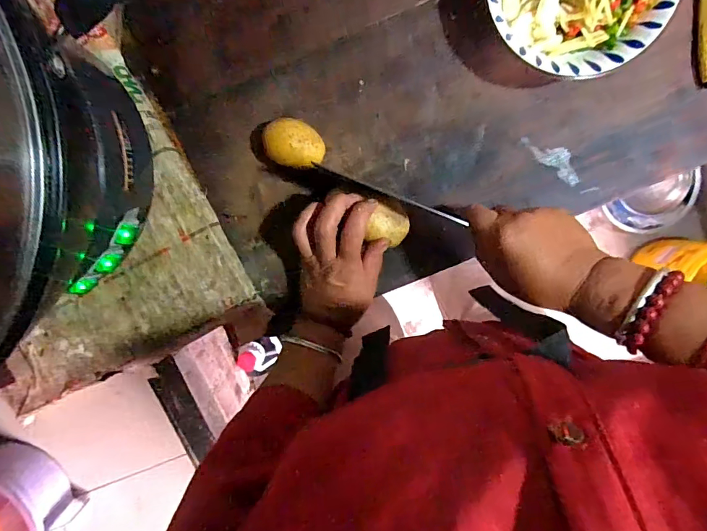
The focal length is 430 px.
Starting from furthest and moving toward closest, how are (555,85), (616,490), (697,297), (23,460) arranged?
(23,460)
(555,85)
(697,297)
(616,490)

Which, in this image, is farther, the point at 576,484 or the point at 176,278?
the point at 176,278

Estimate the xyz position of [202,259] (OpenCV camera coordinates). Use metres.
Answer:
(-0.159, -0.006, 0.451)

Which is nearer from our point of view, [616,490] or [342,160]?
[616,490]

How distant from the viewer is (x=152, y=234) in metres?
0.445

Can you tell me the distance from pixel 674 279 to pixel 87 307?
54.2 cm

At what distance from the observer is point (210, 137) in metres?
0.464

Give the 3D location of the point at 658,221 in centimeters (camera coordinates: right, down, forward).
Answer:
(83.3, -11.9, 116.6)

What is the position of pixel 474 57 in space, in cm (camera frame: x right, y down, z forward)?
(12.7, -21.9, 45.0)

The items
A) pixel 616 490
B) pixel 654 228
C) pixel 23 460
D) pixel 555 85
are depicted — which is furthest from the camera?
pixel 654 228

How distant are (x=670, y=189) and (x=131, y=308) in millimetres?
1298

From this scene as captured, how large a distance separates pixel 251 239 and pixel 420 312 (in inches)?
33.77

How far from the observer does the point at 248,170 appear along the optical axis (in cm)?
47.4

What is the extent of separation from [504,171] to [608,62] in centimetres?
13.5

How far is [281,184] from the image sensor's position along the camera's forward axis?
18.95 inches

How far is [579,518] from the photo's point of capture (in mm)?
139

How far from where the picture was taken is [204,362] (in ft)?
2.662

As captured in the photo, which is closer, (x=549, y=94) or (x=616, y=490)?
(x=616, y=490)

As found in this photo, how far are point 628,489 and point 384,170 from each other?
385mm

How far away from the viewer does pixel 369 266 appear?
1.439 ft

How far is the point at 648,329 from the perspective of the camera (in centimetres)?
30.5

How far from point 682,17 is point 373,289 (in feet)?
1.383

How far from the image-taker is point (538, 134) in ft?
1.528
